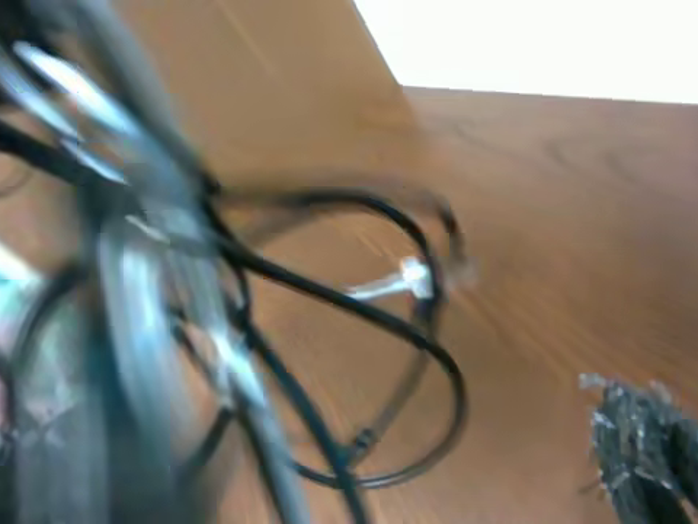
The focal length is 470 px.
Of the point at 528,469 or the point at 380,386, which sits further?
the point at 380,386

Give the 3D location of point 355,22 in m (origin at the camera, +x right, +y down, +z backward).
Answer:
(0.014, -0.487, -0.954)

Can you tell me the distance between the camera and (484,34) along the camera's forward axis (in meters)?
0.705

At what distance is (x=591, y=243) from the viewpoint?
45.3 centimetres

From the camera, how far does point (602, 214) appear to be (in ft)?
1.543

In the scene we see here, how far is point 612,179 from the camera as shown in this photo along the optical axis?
0.496 m

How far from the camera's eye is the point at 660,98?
539 mm

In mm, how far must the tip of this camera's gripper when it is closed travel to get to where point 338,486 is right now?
361

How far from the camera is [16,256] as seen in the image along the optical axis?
2.817 feet

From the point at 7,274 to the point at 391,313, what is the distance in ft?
2.466

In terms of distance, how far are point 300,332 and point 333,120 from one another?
567 millimetres

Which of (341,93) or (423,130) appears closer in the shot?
(423,130)

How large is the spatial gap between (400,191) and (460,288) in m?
0.255

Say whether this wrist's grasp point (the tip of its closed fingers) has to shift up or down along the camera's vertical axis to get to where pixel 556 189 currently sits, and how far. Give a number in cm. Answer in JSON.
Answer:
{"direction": "up", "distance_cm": 11.6}

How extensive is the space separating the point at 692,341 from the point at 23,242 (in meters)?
0.992

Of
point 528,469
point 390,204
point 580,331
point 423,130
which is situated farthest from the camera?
point 423,130

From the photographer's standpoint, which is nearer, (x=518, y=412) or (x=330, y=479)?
(x=518, y=412)

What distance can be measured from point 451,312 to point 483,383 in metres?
0.096

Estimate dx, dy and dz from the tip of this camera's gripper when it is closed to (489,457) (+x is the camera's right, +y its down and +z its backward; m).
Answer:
(0.108, 0.117, -0.268)

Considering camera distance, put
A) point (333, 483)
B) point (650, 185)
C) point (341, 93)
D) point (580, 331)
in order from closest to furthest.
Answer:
point (580, 331), point (333, 483), point (650, 185), point (341, 93)

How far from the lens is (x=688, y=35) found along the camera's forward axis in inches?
18.36

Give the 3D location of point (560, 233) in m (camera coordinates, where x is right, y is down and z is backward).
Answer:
(0.219, -0.029, -0.484)

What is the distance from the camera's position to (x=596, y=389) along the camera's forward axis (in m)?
0.354

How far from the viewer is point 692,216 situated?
1.356ft

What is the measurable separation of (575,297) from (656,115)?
26.7 centimetres

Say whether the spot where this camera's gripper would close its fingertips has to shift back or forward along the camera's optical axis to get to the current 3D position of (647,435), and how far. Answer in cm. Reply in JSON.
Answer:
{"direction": "back", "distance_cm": 2.0}

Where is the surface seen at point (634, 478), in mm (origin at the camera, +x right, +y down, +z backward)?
(46, 34, -75)
